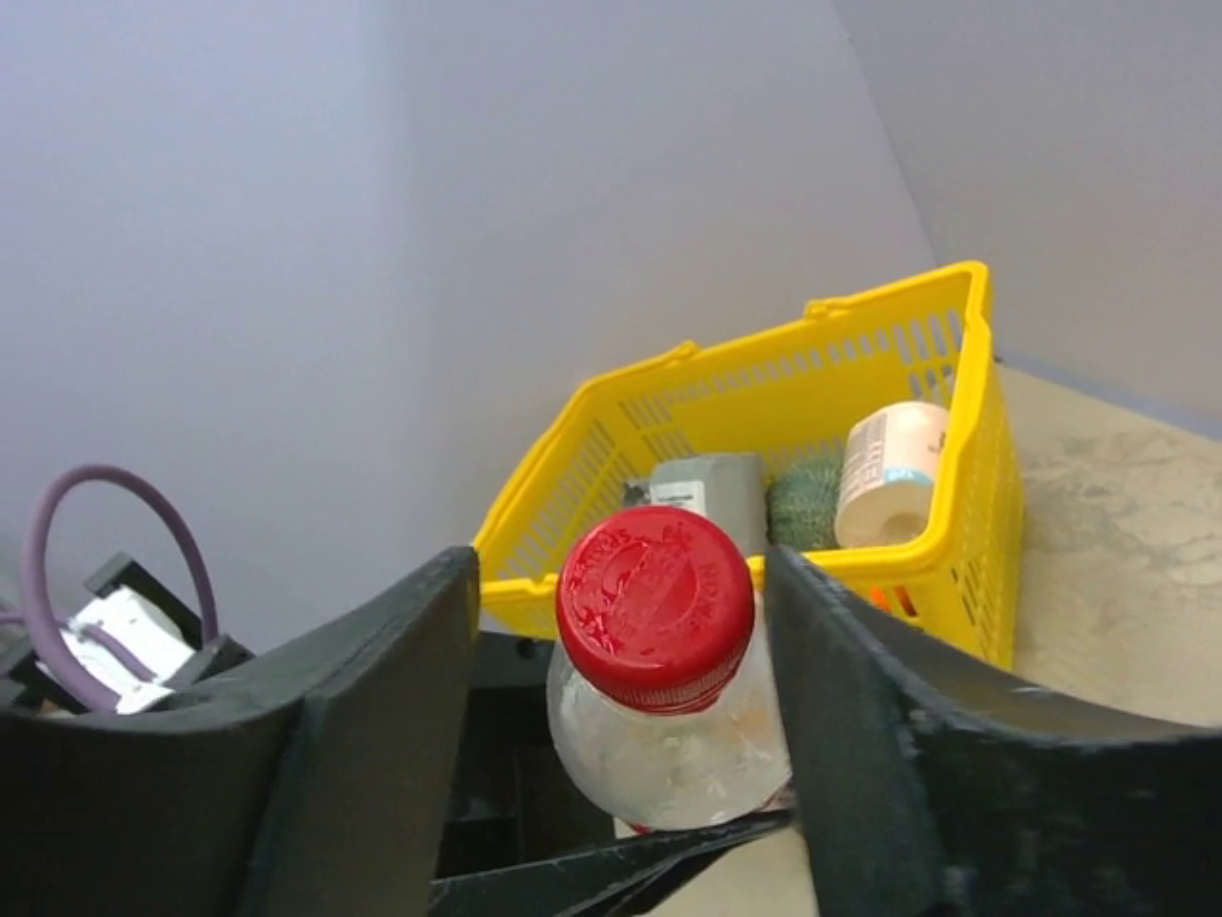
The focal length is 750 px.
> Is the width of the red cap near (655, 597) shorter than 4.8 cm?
yep
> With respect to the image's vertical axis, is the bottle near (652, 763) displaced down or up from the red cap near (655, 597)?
down
